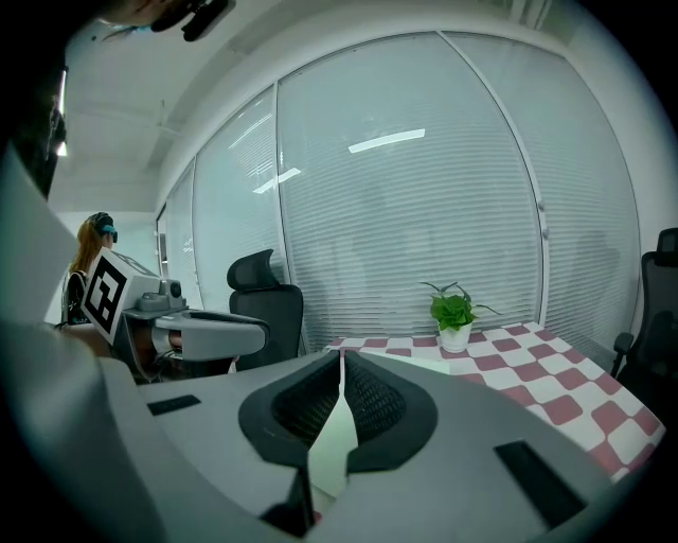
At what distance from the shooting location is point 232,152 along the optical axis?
2.800 ft

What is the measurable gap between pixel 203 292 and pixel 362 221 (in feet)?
4.495

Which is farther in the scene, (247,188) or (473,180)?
(247,188)

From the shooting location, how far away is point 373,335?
0.649 metres

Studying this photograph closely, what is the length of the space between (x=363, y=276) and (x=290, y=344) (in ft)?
1.339

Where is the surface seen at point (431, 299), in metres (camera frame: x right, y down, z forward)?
(0.346, 0.111, 0.553)

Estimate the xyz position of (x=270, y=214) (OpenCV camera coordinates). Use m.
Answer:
(-0.356, -0.284, 0.758)

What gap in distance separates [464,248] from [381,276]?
0.328m

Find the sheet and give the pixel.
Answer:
(333,447)

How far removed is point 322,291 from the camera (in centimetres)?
71.9

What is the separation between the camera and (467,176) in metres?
0.450

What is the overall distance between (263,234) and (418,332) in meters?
0.866

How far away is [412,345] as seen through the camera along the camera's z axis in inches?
19.79

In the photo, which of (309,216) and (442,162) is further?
(309,216)

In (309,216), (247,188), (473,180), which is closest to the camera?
(473,180)

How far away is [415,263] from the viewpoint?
56.5cm

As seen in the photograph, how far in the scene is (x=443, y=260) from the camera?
52.6cm

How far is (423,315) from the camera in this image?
1.865 ft
